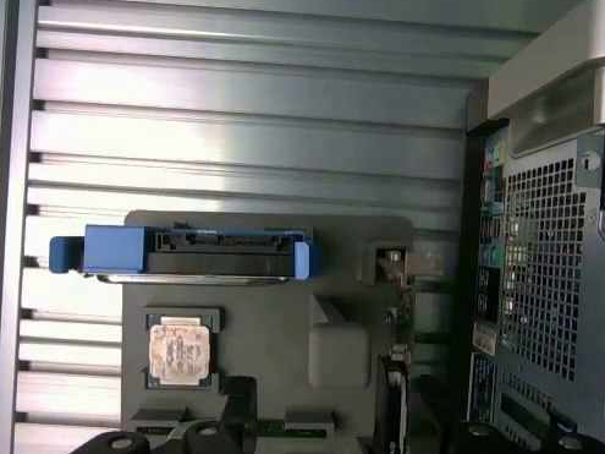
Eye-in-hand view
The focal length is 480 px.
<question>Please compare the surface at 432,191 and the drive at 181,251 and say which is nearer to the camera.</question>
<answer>drive at 181,251</answer>
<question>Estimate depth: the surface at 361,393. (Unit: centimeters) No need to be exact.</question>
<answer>36</answer>
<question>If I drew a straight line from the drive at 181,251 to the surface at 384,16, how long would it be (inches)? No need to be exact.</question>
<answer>10</answer>
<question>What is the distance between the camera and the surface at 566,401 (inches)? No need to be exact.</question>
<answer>9</answer>
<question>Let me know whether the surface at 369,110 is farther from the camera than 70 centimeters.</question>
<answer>no</answer>
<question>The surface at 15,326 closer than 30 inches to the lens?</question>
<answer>yes</answer>
